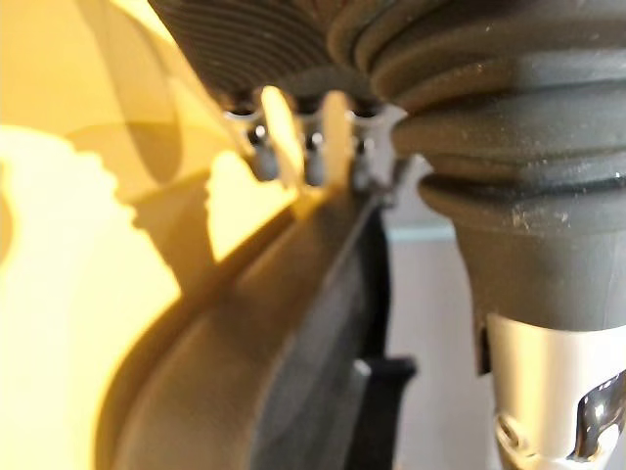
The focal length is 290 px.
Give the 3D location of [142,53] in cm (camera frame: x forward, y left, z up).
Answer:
(12.3, 7.4, 7.8)

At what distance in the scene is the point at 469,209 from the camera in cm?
5.4

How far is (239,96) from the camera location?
0.327 feet

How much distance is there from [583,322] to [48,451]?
166 mm

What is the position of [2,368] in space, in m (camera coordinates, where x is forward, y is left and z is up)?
(0.096, 0.105, -0.041)

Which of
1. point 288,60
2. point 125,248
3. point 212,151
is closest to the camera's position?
point 288,60

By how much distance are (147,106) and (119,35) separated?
0.03m

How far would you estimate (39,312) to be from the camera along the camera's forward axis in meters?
0.10

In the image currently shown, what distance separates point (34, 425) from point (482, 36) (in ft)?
0.55

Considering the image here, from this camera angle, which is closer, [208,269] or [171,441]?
[171,441]

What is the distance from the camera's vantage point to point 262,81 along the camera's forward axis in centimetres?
9.1

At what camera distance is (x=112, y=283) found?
124 mm

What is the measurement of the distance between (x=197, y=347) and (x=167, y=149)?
0.09 metres

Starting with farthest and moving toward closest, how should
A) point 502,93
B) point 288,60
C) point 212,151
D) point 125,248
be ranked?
point 212,151 > point 125,248 > point 288,60 > point 502,93

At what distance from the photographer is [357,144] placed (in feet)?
0.50

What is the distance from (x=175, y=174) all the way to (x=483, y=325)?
5.65 inches

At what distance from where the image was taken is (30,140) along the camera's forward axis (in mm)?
96

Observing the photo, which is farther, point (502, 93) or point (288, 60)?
point (288, 60)

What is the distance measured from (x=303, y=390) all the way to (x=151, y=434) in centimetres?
7.4

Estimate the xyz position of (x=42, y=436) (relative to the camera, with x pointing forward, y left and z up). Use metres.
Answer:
(0.105, 0.101, -0.069)

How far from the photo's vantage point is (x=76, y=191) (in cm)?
11.0

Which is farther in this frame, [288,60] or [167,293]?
[167,293]

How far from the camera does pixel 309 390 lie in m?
0.16
